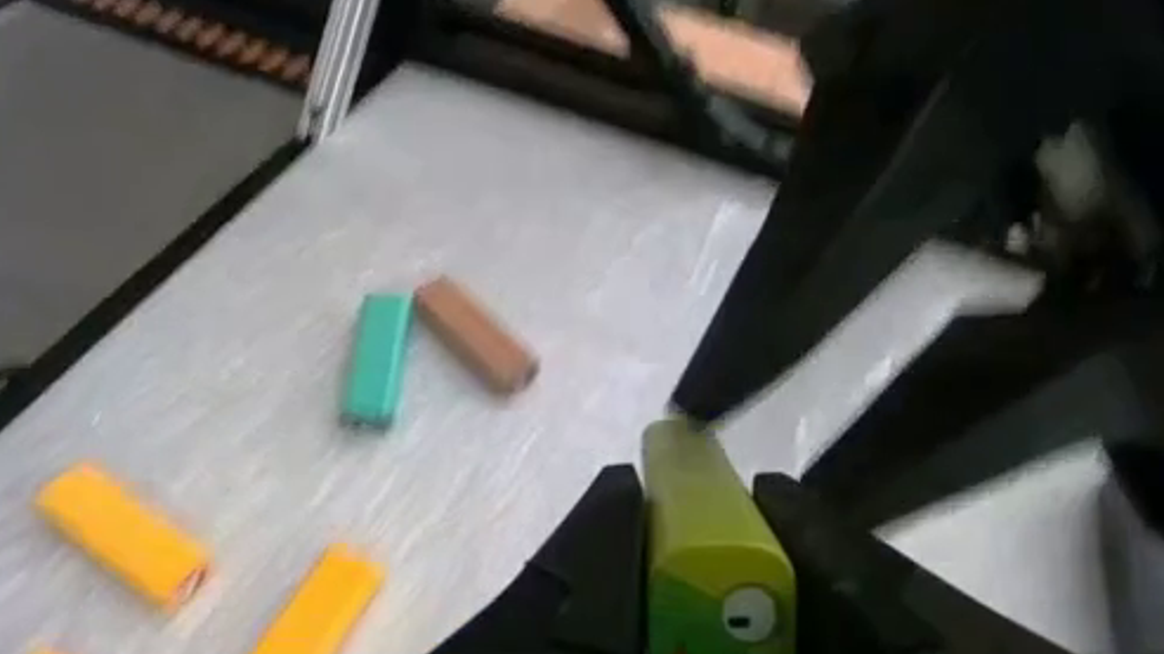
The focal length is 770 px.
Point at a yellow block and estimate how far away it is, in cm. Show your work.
Pixel: (305, 638)
Opposite edges: (293, 599), (345, 636)
Size in pixels = sqrt((345 - 293)**2 + (636 - 599)**2) = 64 px
Physical size ~ 2.5 cm
Distance from the camera = focal length * physical size / size in pixels = 770 * 2.5 / 64 = 30.1 cm
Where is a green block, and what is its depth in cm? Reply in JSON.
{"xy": [378, 362], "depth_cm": 37.2}
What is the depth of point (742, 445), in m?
0.389
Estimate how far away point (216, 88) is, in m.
0.516
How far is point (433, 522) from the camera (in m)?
0.343
